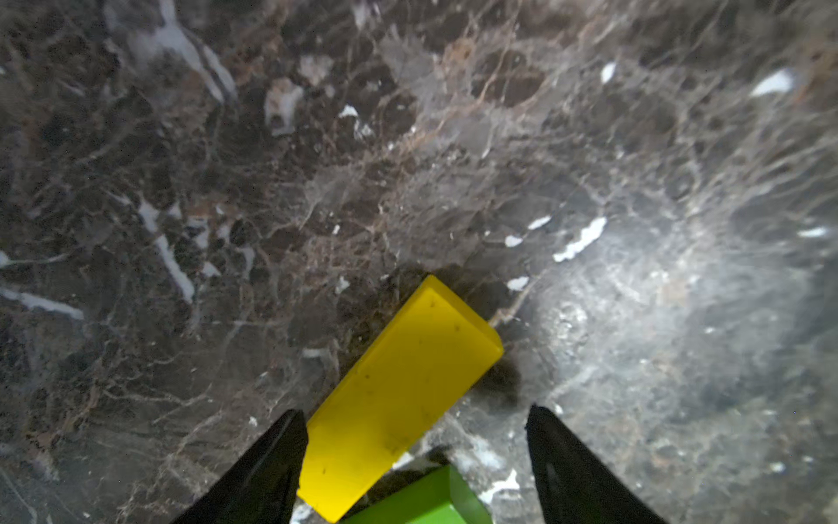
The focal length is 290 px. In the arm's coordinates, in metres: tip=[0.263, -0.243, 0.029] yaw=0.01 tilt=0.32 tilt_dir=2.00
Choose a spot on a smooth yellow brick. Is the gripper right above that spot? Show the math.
Smooth yellow brick: at (398, 394)
Spot straight below the gripper: (412, 420)
Offset right in the picture ≈ -0.004 m
Offset up in the picture ≈ 0.010 m
Picture right, in the arm's axes = (cos(yaw), sin(yaw)) = (cos(0.01), sin(0.01)) = (1.000, 0.010)
Picture up, in the arm's axes = (-sin(yaw), cos(yaw)) = (-0.010, 1.000)
Move = offset right × picture right + offset up × picture up = -0.004 × (1.000, 0.010) + 0.010 × (-0.010, 1.000) = (-0.004, 0.010) m
Goal = tip + move = (0.263, -0.243) + (-0.004, 0.010) = (0.259, -0.233) m
Distance to move = √((-0.004)² + 0.010²) = 0.011 m
Lined up (within 0.02 m)? 0.011 < 0.02, so yes
